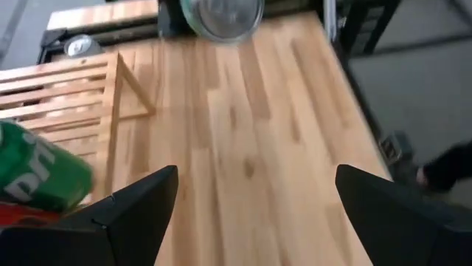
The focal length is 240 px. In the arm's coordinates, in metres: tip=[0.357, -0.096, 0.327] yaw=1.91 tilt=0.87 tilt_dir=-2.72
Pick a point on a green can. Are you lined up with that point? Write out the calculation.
Green can: pixel (46, 176)
Spot straight below the gripper: (263, 244)
Gap right in the picture ≈ -0.199 m
Gap up in the picture ≈ 0.038 m
Picture right, in the arm's axes = (cos(yaw), sin(yaw)) = (cos(1.91), sin(1.91)) = (-0.333, 0.943)
Picture up, in the arm's axes = (-sin(yaw), cos(yaw)) = (-0.943, -0.333)
Move = gap right × picture right + gap up × picture up = -0.199 × (-0.333, 0.943) + 0.038 × (-0.943, -0.333) = (0.030, -0.200) m
Target = tip + move = (0.357, -0.096) + (0.030, -0.200) = (0.387, -0.296) m
Length of the move = √(0.030² + (-0.200)²) = 0.202 m
Lined up (within 0.02 m)? 0.202 ≥ 0.02, so no
